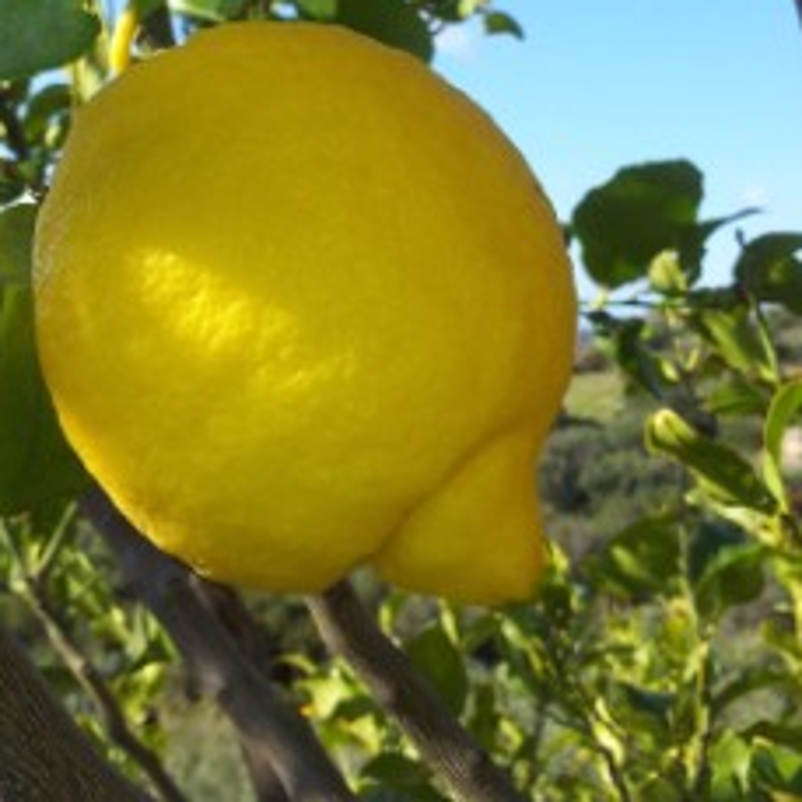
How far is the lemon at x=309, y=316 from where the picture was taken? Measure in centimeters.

That's 32.6 cm.

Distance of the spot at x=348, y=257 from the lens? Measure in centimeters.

The spot at x=348, y=257 sits about 32.7 cm away.

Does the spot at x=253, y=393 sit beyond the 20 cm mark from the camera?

Yes.

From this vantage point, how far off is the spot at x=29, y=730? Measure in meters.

I'd estimate 0.324 m.

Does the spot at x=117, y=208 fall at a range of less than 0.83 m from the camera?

Yes.

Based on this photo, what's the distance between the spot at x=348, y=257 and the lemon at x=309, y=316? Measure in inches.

I'd say 0.4 in.

